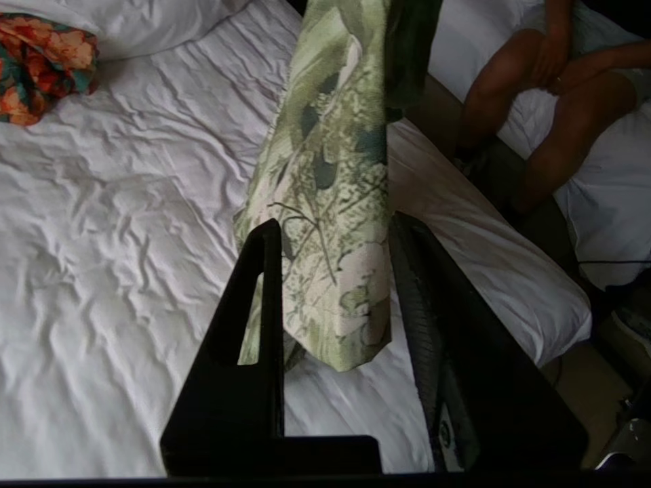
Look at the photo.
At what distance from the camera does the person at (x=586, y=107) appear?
123.9 cm
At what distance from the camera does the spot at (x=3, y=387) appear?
56.4 cm
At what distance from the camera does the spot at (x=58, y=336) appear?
62.2 cm
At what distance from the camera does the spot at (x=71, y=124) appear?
85.2 cm
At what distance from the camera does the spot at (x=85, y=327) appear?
63.8 cm
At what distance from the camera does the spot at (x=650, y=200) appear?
121.2 cm
